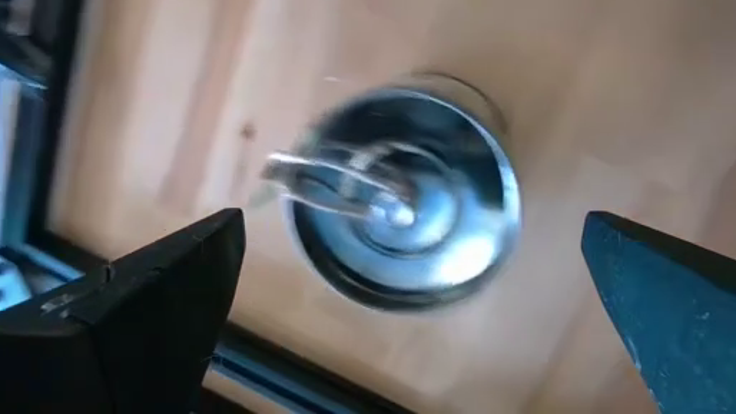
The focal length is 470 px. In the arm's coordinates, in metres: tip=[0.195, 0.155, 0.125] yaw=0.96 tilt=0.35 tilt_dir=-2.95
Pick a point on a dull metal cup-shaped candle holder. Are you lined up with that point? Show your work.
Dull metal cup-shaped candle holder: pixel (407, 196)
Going straight down, the gripper lands at: (440, 205)
Error right in the picture ≈ -0.010 m
Error up in the picture ≈ 0.003 m
Picture right, in the arm's axes = (cos(yaw), sin(yaw)) = (cos(0.96), sin(0.96)) = (0.574, 0.819)
Picture up, in the arm's axes = (-sin(yaw), cos(yaw)) = (-0.819, 0.574)
Move = error right × picture right + error up × picture up = -0.010 × (0.574, 0.819) + 0.003 × (-0.819, 0.574) = (-0.008, -0.006) m
New position = tip + move = (0.195, 0.155) + (-0.008, -0.006) = (0.187, 0.149) m
Length of the move = √((-0.008)² + (-0.006)²) = 0.010 m
Lined up (within 0.02 m)? 0.010 < 0.02, so yes
